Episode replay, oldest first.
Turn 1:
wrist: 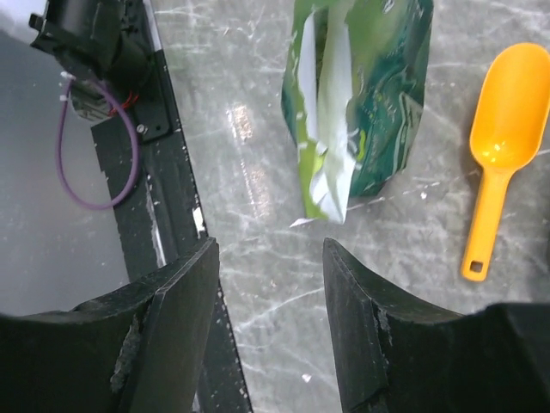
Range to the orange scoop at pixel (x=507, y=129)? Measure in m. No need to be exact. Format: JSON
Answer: {"result_m": 0.33}
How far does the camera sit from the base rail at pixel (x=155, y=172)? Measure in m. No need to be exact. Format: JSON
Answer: {"result_m": 0.44}
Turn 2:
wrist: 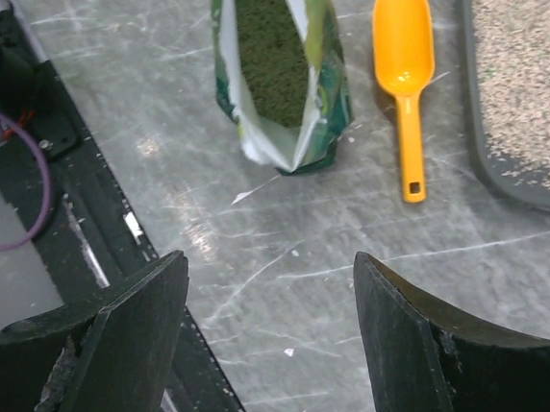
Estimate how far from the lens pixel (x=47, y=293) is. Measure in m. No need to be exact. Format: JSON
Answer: {"result_m": 0.43}
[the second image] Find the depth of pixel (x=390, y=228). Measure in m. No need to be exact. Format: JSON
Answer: {"result_m": 0.41}
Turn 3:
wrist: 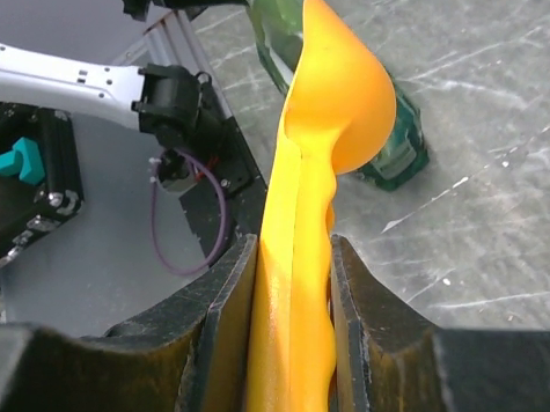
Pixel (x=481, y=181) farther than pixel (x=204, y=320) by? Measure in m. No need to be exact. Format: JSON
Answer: {"result_m": 0.40}
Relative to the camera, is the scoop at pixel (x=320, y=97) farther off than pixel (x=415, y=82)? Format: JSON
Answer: {"result": false}
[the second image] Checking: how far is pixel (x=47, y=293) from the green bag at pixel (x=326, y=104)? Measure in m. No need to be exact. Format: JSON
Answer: {"result_m": 0.39}
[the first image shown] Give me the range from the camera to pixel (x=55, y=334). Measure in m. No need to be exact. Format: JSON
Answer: {"result_m": 0.04}
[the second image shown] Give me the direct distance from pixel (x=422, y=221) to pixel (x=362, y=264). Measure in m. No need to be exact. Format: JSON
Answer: {"result_m": 0.31}
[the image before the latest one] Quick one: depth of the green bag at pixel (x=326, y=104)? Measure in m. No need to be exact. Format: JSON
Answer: {"result_m": 0.23}
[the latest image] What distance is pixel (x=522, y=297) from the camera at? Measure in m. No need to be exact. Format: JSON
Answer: {"result_m": 0.43}
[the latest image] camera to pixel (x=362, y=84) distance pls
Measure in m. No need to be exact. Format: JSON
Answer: {"result_m": 0.17}
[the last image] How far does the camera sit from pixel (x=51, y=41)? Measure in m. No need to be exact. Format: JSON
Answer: {"result_m": 0.78}
